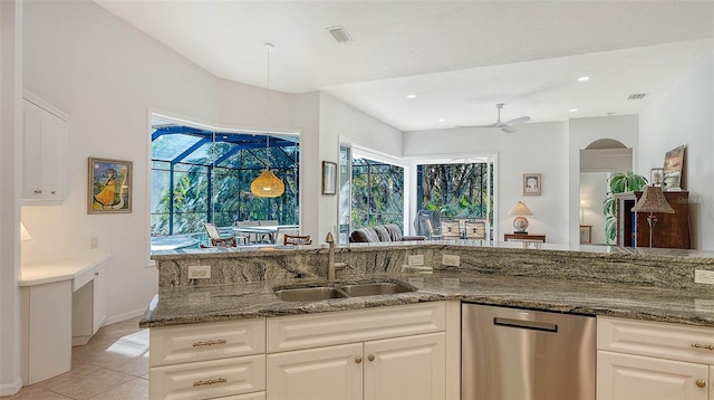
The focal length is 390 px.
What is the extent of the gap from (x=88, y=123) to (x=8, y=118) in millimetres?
1353

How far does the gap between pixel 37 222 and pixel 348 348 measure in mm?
3546

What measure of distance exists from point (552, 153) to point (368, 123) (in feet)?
12.2

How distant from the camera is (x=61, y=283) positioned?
300 centimetres

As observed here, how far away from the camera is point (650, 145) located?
6215 millimetres

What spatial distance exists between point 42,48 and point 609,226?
8.00 m

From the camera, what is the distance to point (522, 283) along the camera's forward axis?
227 centimetres

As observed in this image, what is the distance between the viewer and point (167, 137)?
575cm

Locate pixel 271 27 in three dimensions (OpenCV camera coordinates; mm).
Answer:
(-839, -1694, 3846)

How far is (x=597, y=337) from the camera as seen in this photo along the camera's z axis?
1761 mm

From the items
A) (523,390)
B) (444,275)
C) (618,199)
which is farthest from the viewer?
(618,199)

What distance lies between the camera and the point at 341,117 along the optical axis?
6.44 m

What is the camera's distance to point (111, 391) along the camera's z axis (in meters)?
2.74

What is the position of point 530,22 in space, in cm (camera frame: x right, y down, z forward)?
(153, -156, 346)

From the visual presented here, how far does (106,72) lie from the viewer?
4.20 meters

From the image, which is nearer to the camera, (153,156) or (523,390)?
(523,390)

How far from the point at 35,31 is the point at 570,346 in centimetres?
483

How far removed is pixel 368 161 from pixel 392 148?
69 centimetres

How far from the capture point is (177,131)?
579 centimetres

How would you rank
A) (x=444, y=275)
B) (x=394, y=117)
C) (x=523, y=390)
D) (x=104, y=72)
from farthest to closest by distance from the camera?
(x=394, y=117)
(x=104, y=72)
(x=444, y=275)
(x=523, y=390)

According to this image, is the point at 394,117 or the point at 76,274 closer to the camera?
the point at 76,274

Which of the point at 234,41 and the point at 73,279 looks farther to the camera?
the point at 234,41

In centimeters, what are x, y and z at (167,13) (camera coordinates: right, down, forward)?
(-188, -185, 389)
